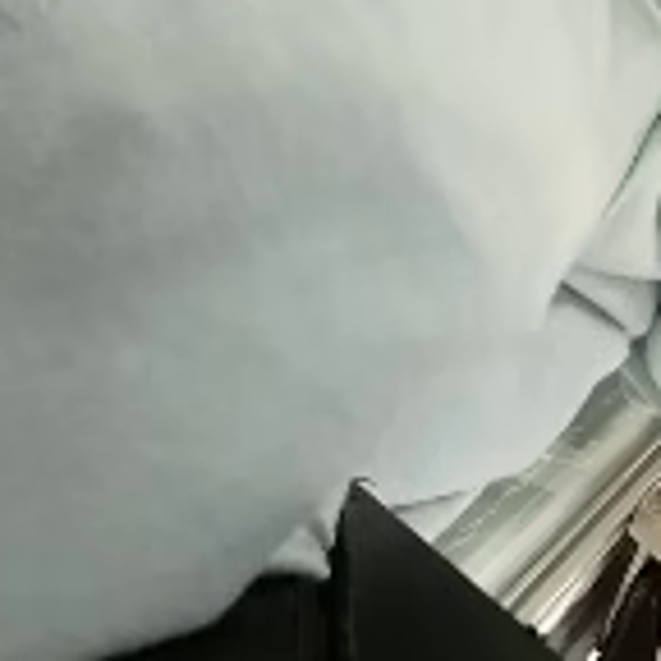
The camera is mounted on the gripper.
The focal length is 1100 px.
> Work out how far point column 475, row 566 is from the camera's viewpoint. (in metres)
Roughly 0.363 m
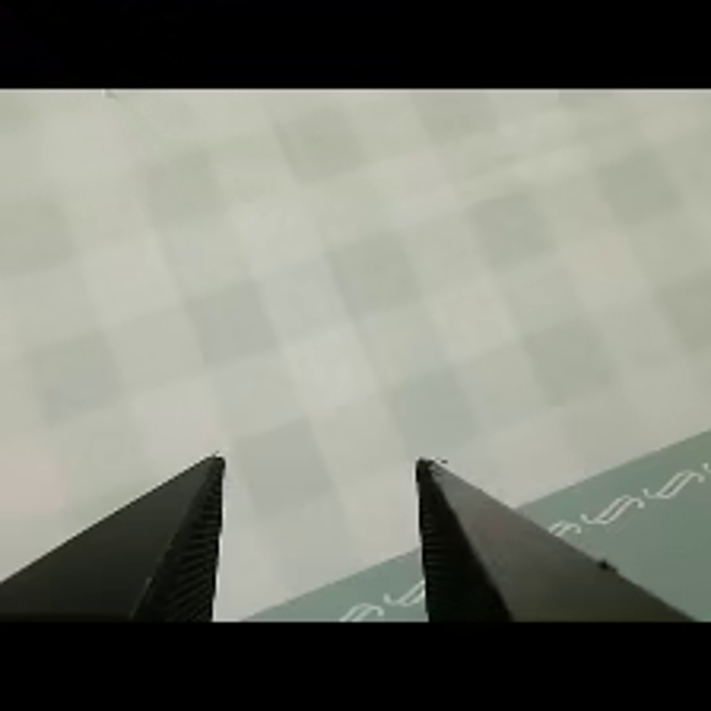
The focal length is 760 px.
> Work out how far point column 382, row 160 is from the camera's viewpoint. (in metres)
Roughly 0.395 m
